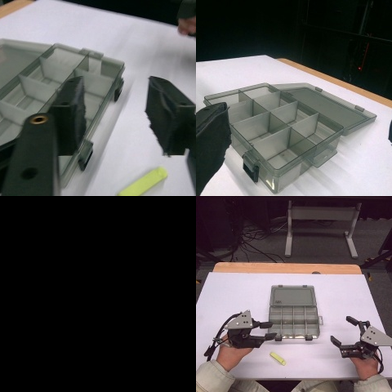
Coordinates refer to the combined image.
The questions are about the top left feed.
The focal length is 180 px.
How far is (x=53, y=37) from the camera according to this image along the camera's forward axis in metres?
0.418

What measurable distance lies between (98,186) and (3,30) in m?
0.415

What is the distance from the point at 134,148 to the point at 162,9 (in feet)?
1.960

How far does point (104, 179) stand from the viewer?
20.2 cm

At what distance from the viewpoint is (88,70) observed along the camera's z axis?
319 millimetres

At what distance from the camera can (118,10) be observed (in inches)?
27.29

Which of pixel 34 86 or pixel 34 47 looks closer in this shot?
pixel 34 86

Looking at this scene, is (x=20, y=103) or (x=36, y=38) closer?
(x=20, y=103)

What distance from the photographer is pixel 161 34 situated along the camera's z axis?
0.459 metres

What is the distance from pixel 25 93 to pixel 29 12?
34.0 cm

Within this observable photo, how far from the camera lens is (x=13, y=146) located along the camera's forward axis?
0.075 meters

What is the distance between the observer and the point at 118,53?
38.4cm

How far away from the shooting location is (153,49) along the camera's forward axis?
405mm

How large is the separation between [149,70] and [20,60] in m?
0.246

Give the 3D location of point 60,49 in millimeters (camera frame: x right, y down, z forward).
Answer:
(-66, -86, 317)

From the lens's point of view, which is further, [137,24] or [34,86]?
[137,24]

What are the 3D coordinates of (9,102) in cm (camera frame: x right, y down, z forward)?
(-13.2, 0.7, 26.9)

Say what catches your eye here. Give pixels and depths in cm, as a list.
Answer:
- stick (144, 181): 19.3 cm
- box (33, 82): 25.2 cm
